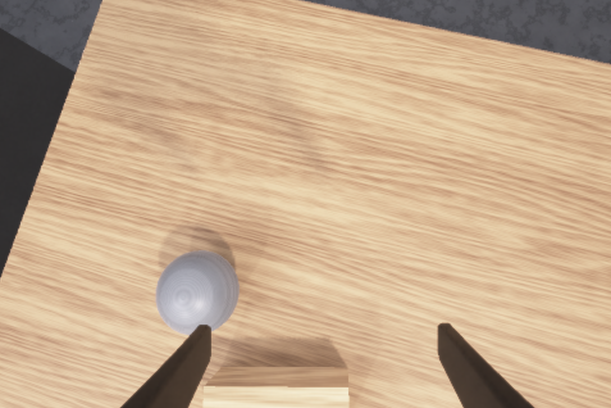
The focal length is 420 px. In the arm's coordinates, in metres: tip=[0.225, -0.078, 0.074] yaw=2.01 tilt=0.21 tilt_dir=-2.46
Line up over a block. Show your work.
Block: pixel (277, 406)
Spot straight below the gripper: (333, 288)
Error right in the image ≈ -0.027 m
Error up in the image ≈ -0.050 m
Image right, in the arm's axes = (cos(yaw), sin(yaw)) = (cos(2.01), sin(2.01)) = (-0.425, 0.905)
Image up, in the arm's axes = (-sin(yaw), cos(yaw)) = (-0.905, -0.425)
Move = error right × image right + error up × image up = -0.027 × (-0.425, 0.905) + (-0.050) × (-0.905, -0.425) = (0.057, -0.003) m
Goal = tip + move = (0.225, -0.078) + (0.057, -0.003) = (0.282, -0.081) m
Length of the move = √(0.057² + (-0.003)²) = 0.057 m
Already lined up (within 0.02 m)? 0.057 ≥ 0.02, so no
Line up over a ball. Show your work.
Ball: pixel (196, 291)
Spot straight below the gripper: (333, 288)
Error right in the image ≈ -0.065 m
Error up in the image ≈ 0.004 m
Image right, in the arm's axes = (cos(yaw), sin(yaw)) = (cos(2.01), sin(2.01)) = (-0.425, 0.905)
Image up, in the arm's axes = (-sin(yaw), cos(yaw)) = (-0.905, -0.425)
Move = error right × image right + error up × image up = -0.065 × (-0.425, 0.905) + 0.004 × (-0.905, -0.425) = (0.024, -0.061) m
Goal = tip + move = (0.225, -0.078) + (0.024, -0.061) = (0.249, -0.139) m
Length of the move = √(0.024² + (-0.061)²) = 0.066 m
Already lined up (within 0.02 m)? 0.066 ≥ 0.02, so no
